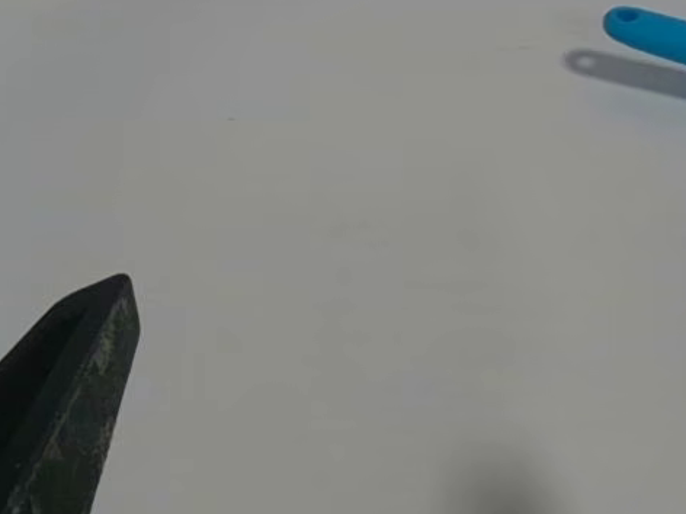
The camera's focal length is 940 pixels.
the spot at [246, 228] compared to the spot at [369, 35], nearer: The spot at [246, 228]
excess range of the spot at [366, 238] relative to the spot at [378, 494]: 2.5 inches
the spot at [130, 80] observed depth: 14.4 inches
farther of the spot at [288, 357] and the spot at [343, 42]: The spot at [343, 42]
